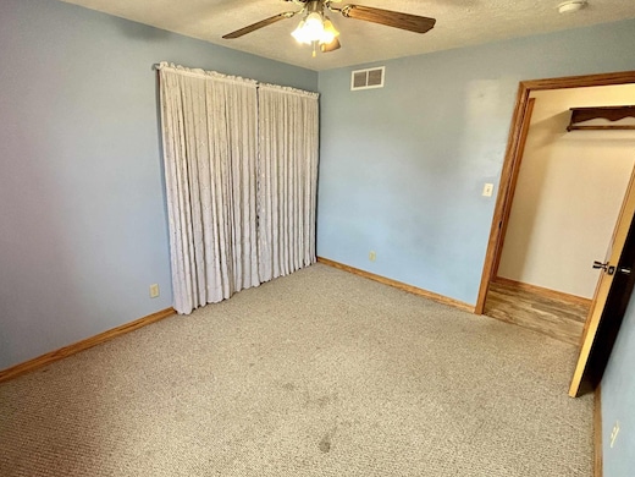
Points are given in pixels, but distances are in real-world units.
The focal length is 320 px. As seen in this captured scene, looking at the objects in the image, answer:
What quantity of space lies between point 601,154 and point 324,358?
3.20 metres

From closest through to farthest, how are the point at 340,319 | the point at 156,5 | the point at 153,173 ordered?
the point at 156,5 < the point at 153,173 < the point at 340,319

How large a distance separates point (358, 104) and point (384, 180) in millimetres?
849

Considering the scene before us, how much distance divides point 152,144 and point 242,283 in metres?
1.57

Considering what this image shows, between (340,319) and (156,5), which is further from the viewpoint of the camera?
(340,319)

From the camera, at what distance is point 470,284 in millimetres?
3108

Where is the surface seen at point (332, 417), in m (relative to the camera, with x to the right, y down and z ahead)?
(0.08, 1.01, 1.82)

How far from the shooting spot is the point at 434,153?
307 centimetres

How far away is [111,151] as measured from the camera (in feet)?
7.00

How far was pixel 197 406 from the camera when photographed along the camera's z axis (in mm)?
1815

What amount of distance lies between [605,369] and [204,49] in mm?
3620

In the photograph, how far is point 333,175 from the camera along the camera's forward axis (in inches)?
149

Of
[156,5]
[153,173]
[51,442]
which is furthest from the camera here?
[153,173]

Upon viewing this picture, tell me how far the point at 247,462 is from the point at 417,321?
73.3 inches

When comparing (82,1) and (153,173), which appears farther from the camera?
(153,173)

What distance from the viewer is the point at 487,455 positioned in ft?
5.47

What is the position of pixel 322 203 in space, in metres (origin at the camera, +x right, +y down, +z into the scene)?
(0.05, -0.43, 3.95)

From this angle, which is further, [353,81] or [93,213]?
[353,81]

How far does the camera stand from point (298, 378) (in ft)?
6.91

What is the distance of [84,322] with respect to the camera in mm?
2206

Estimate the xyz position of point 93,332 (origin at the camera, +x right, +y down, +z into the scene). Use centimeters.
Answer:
(-169, 70, 227)

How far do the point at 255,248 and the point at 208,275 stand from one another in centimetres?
60

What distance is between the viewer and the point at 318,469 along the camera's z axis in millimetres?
1521
